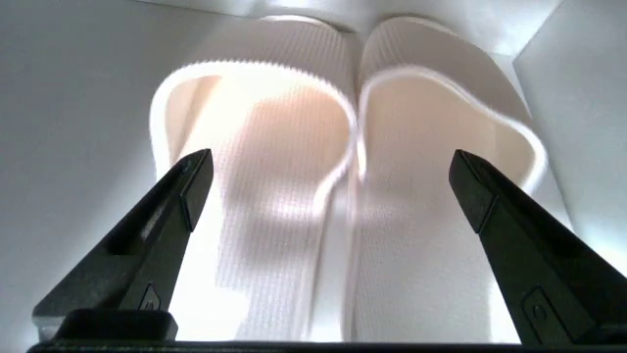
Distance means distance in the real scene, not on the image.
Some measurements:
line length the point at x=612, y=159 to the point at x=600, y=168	0.9 centimeters
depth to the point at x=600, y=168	18.8 centimeters
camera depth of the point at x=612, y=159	17.9 centimeters
